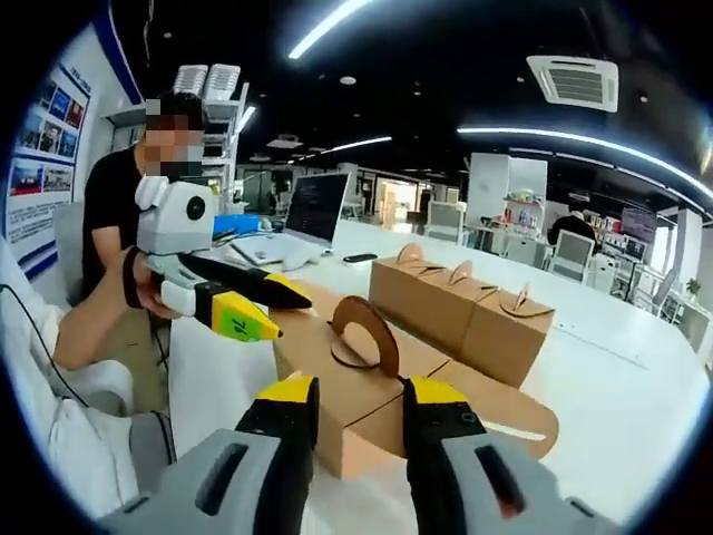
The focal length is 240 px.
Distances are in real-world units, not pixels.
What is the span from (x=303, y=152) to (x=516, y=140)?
472.8 centimetres

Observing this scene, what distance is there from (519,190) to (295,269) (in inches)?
154.70

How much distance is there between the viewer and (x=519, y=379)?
20.2 centimetres

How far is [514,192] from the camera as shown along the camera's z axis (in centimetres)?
314.0

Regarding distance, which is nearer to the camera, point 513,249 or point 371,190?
point 513,249

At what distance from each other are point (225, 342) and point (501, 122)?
4.270 meters

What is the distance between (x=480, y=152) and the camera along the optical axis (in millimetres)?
4450

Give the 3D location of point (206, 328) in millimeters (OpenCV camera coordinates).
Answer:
(-226, 87, 283)

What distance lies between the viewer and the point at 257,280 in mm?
199

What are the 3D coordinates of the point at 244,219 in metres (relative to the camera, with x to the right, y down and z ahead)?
(-0.550, -0.236, 1.001)

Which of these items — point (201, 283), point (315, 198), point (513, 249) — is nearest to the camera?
point (201, 283)

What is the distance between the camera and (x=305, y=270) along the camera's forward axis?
1.859 feet

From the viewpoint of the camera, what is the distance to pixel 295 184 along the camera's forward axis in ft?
2.981

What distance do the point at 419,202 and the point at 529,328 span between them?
5.531 metres

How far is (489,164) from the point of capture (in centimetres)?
424.9

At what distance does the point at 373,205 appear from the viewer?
5329 mm

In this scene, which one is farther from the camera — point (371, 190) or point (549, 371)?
point (371, 190)

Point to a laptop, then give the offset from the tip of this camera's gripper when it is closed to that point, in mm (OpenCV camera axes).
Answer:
(312, 210), offset (-180, -261, 666)
